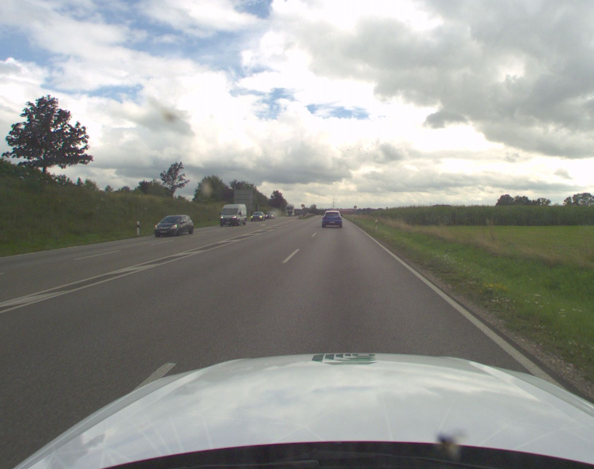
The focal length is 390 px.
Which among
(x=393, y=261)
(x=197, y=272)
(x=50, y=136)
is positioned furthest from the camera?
(x=50, y=136)

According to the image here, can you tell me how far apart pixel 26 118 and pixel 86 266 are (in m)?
21.6

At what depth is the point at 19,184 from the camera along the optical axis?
2970 cm

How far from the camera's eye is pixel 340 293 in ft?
23.8

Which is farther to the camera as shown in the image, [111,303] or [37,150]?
[37,150]

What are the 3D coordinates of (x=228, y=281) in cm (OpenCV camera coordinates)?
(-148, 102, 900)

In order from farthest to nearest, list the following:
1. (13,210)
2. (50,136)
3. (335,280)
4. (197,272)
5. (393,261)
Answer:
(50,136) > (13,210) > (393,261) > (197,272) > (335,280)

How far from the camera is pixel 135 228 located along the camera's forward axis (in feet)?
115

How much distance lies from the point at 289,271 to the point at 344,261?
95.1 inches

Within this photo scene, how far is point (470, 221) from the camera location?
41.7 metres

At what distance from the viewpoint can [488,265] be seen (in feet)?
37.7

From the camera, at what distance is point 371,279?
855cm

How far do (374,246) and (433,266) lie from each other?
6164 millimetres

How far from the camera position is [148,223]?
126 feet

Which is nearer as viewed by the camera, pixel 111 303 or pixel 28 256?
pixel 111 303

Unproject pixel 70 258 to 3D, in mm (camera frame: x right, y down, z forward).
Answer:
(-8296, 834, 15534)

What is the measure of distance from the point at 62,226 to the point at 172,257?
54.0 ft

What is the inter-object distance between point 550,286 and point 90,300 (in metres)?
9.54

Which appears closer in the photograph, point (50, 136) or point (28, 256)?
point (28, 256)

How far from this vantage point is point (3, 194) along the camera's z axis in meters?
26.0

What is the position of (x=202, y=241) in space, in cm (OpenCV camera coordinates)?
(-503, 34, 2191)

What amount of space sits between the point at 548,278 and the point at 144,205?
4024 centimetres

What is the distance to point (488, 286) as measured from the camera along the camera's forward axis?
23.2 feet
